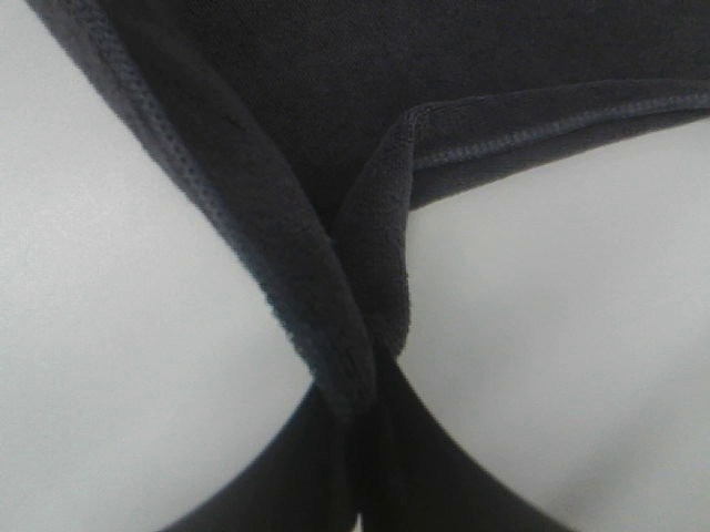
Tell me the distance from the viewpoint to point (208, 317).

about 17.4cm

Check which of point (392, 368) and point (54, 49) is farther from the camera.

point (54, 49)

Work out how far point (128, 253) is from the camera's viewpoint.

about 17.0cm

